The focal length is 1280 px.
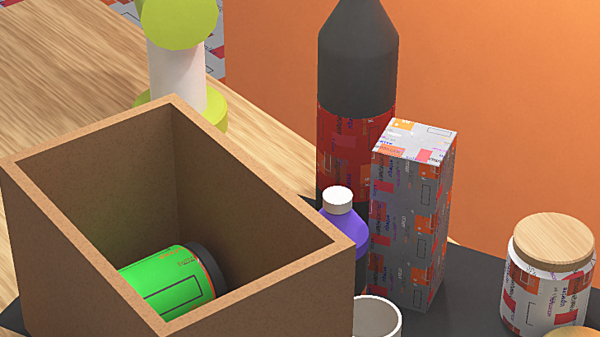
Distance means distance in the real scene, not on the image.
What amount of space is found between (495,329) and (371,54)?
319 millimetres

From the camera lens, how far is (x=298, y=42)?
2.072 metres

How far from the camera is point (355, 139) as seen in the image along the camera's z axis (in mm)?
1405

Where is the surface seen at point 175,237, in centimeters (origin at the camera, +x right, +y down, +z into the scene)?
(-13.6, 7.6, 140.0)

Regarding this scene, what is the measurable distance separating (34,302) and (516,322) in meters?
0.496

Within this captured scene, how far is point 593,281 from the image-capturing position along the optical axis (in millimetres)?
1747

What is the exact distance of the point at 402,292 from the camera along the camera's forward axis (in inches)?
53.62

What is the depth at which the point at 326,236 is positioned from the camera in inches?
44.52

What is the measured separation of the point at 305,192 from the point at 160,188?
0.243 m

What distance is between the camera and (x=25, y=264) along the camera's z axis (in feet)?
4.129

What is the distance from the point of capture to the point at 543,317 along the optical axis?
4.277 feet

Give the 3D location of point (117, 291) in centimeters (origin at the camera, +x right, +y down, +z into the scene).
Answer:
(-15.3, 10.3, 106.8)

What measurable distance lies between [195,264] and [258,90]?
95.8cm

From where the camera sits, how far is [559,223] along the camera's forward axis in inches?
51.65

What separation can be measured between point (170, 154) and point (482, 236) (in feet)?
2.310

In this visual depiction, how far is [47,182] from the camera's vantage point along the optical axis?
1251mm

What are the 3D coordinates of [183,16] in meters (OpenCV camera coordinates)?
(-0.136, -0.178, 1.495)
